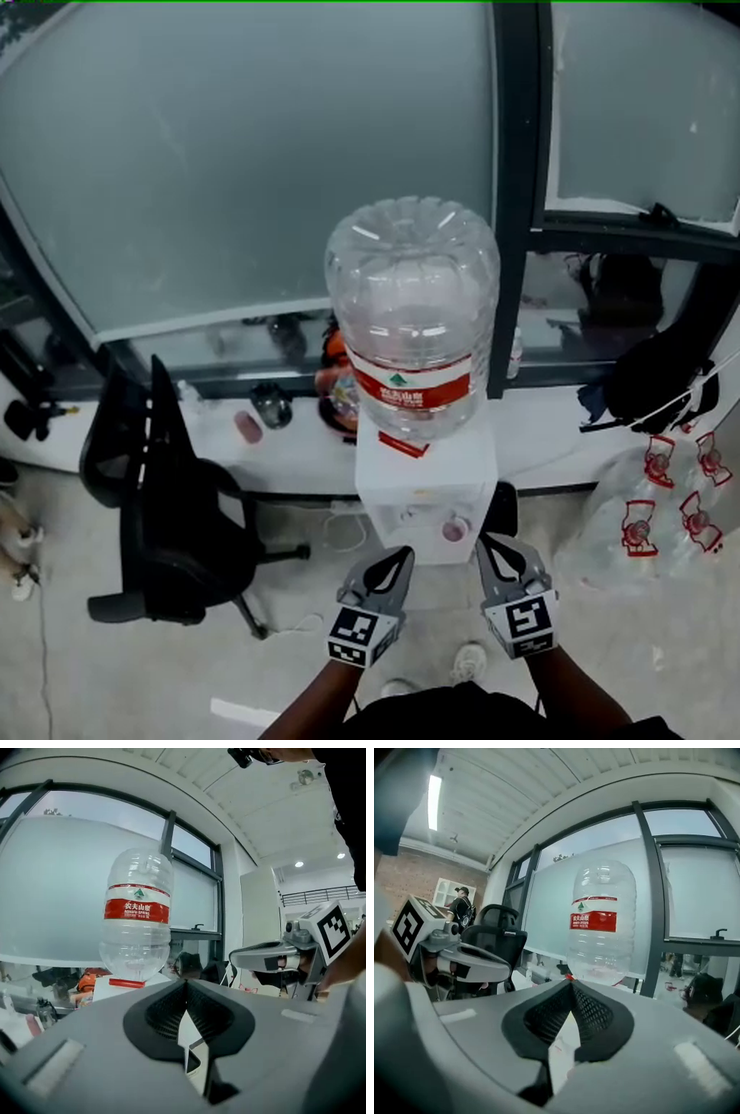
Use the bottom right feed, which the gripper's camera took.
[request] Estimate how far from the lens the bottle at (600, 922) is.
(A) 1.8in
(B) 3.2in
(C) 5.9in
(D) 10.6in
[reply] D
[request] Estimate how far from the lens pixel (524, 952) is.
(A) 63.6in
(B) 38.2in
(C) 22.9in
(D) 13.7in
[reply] A
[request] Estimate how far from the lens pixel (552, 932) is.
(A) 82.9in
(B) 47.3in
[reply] B
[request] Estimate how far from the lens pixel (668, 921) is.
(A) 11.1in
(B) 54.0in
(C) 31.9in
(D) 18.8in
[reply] D
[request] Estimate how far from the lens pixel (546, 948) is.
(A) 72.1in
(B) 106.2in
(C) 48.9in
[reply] C
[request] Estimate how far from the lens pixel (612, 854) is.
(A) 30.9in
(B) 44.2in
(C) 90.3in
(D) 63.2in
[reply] A
